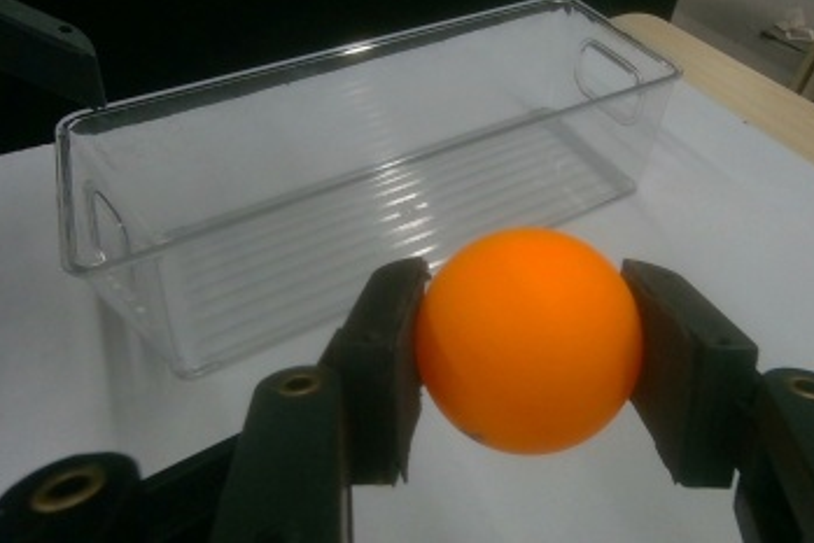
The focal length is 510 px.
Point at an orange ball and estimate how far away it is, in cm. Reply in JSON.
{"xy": [528, 318], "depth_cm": 7.4}
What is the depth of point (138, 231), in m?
0.244
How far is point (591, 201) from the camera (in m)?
0.279
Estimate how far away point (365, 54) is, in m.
0.256
